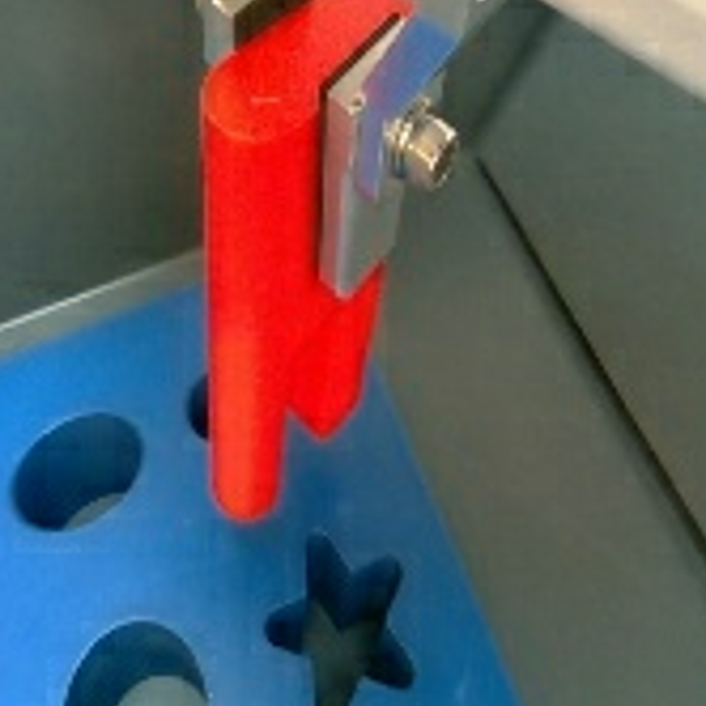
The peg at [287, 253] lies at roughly 13.1 cm from the camera.
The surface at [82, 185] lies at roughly 28.5 cm from the camera.
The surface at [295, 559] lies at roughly 21.4 cm from the camera.
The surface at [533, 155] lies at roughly 34.7 cm from the camera.
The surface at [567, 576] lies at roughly 27.5 cm from the camera.
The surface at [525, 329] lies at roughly 32.7 cm from the camera.
